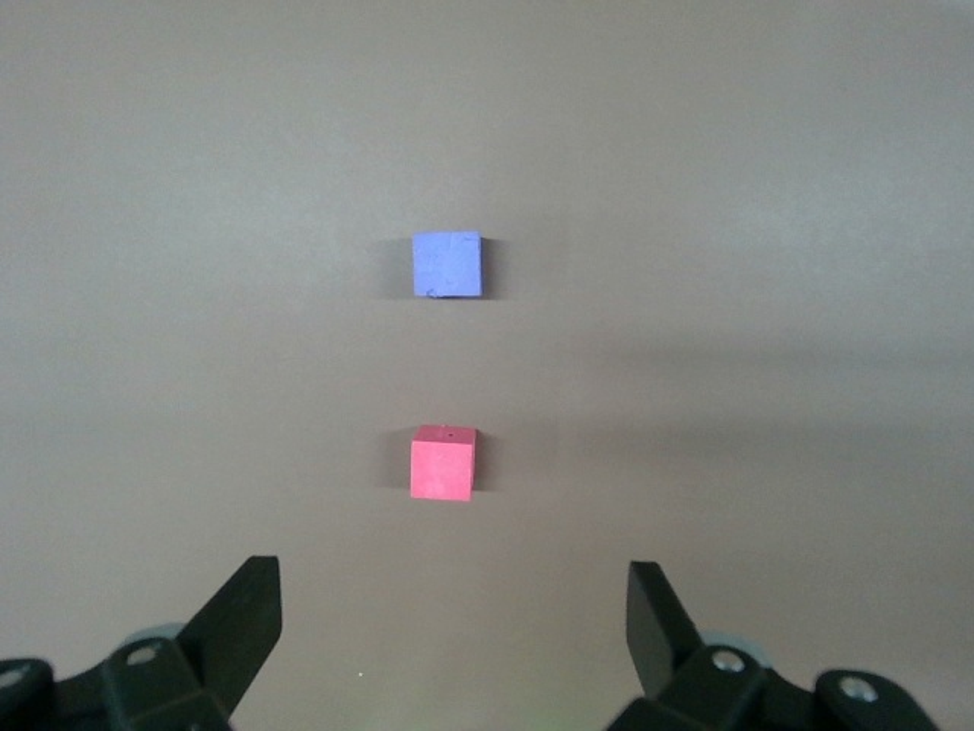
Prompt: Move the jaws to point at the purple-blue block at (445, 255): how far each way? [centimeters] No need to be exact. Digits only. Use signs: + is right and up.
Response: (-3, +14)

Prompt: L/R offset to the pinkish-red block at (442, 472) from the tips? [centimeters] No need to be exact. Digits only. Positive means right.
Response: -4

Prompt: In the approach direction, what's the distance between the fingertips and the purple-blue block at (445, 255)? [centimeters] No need to be exact. Digits only.
Response: 40

Prompt: Along the approach direction, how far is the pinkish-red block at (442, 472) past the fingertips? [centimeters] No need to be exact. Digits only.
Response: 41

